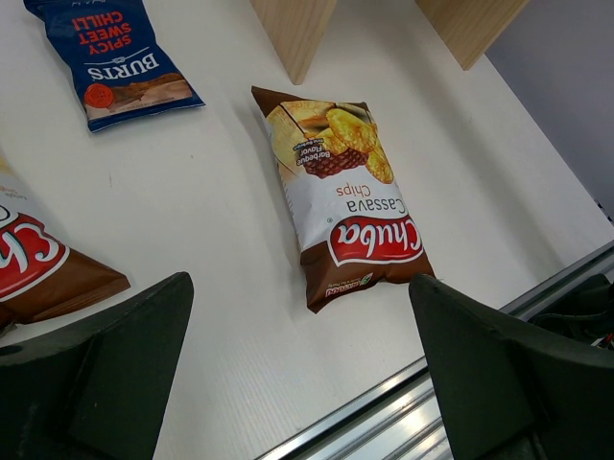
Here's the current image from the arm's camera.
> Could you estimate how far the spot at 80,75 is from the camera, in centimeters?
roughly 41.8 cm
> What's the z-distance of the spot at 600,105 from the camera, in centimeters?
roughly 70.1 cm
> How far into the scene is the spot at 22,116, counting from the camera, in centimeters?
roughly 39.9 cm
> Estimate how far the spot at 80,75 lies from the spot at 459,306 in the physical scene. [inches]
roughly 18.8 in
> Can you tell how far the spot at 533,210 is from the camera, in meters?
roughly 0.623 m
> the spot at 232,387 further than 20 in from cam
no
